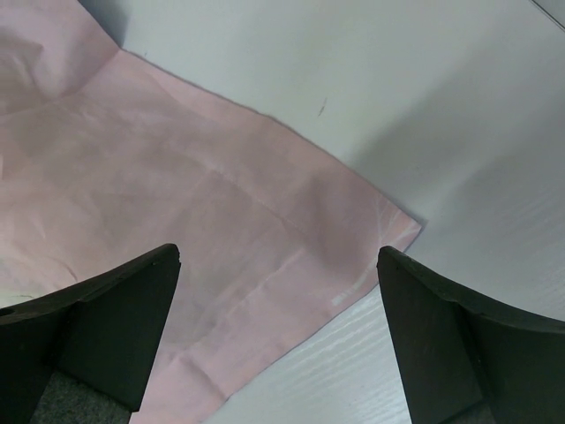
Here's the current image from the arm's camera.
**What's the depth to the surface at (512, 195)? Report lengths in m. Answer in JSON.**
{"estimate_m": 0.183}

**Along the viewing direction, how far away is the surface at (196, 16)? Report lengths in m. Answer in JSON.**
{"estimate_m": 0.248}

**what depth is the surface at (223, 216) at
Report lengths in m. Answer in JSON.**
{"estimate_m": 0.219}

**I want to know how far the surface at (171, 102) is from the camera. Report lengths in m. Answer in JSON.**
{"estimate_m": 0.257}

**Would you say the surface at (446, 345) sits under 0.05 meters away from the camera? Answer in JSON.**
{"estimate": false}

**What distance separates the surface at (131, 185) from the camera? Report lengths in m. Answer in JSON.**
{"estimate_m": 0.223}

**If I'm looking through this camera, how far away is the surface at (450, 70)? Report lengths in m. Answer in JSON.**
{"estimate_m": 0.189}

